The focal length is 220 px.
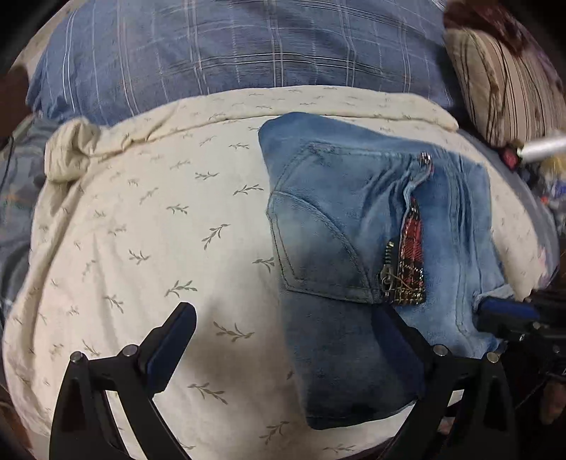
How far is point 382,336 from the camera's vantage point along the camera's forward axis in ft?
0.30

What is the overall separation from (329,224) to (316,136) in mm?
76

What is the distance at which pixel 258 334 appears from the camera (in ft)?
0.43

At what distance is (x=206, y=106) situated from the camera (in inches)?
11.68

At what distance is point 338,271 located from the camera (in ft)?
0.35

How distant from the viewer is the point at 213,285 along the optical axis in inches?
5.75

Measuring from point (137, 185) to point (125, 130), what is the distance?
175 millimetres

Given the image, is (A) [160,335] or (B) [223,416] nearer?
(A) [160,335]

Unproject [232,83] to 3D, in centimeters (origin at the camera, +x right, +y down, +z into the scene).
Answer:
(-9.2, -29.6, 31.6)

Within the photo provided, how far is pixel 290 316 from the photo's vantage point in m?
0.11

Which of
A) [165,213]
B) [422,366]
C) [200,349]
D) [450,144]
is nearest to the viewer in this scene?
[422,366]

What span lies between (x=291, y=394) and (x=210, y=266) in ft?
0.35

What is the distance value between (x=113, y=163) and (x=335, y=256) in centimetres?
34.4

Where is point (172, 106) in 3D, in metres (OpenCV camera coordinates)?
(-0.201, -0.250, 0.303)

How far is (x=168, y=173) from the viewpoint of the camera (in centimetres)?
21.3

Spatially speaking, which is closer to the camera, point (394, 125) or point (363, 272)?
point (363, 272)

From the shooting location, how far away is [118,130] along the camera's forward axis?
271 millimetres

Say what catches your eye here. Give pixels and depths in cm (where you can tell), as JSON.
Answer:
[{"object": "cream leaf-print blanket", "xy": [149, 219], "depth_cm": 17.8}, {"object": "blue striped pillow", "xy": [226, 53]}, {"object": "striped brown cushion", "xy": [506, 81]}]
